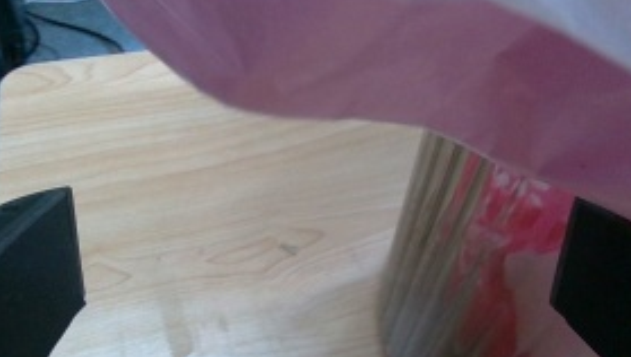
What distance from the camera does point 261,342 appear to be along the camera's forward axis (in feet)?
0.70

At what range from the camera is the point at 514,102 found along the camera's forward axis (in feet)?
0.23

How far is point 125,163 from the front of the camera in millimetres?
278

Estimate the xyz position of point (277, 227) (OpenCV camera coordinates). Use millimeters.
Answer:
(-21, 26, 259)

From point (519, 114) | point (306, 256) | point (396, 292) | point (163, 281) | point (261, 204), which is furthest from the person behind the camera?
point (261, 204)

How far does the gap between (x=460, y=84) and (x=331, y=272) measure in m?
0.18

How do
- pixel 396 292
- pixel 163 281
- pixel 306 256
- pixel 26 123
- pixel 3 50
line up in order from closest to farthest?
pixel 396 292 → pixel 163 281 → pixel 306 256 → pixel 26 123 → pixel 3 50

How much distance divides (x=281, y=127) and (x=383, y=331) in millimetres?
148

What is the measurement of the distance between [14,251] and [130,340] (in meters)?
0.16

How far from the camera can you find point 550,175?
0.07m

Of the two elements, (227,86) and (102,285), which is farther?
(102,285)

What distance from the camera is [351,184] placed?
0.29 meters

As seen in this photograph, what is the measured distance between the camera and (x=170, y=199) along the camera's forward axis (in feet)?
0.86

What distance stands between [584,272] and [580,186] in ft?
0.07

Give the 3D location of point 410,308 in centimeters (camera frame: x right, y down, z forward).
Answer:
(3.7, 5.1, 19.4)

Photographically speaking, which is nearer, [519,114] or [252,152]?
[519,114]

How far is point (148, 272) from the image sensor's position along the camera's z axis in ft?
0.76

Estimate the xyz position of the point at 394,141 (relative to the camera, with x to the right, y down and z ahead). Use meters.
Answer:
(0.050, -0.023, 0.320)

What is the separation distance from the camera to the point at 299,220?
10.42 inches

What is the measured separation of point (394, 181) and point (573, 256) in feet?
0.67

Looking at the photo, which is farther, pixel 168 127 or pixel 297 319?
pixel 168 127

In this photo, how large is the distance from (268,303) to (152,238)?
70mm

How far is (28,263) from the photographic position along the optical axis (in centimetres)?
6.8
